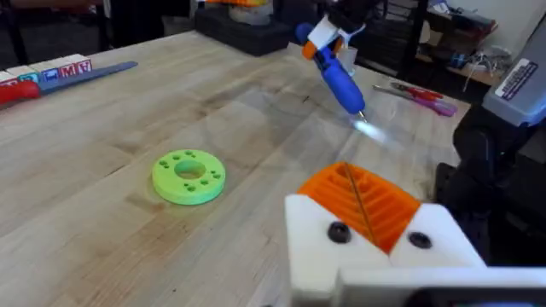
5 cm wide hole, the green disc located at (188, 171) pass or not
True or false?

false

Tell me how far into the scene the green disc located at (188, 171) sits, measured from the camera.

406 mm

